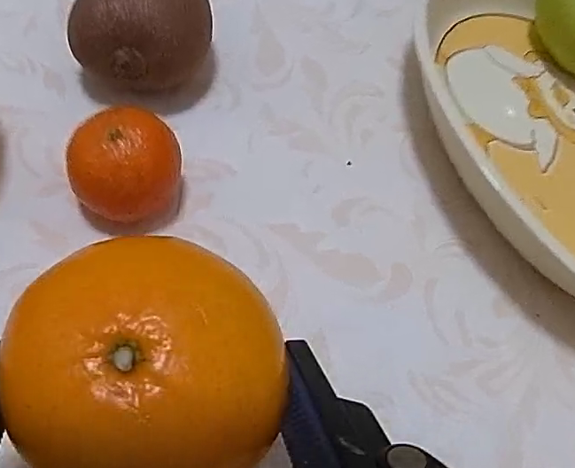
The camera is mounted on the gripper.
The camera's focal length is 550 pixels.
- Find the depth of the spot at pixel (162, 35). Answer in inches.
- 6.8 in
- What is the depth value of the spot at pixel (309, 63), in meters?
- 0.225 m
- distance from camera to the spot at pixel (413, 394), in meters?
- 0.167 m
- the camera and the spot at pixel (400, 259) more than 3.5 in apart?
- Yes
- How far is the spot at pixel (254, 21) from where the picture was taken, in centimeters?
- 23.1 cm
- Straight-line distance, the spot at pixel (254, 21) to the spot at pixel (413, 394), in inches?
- 6.6 in
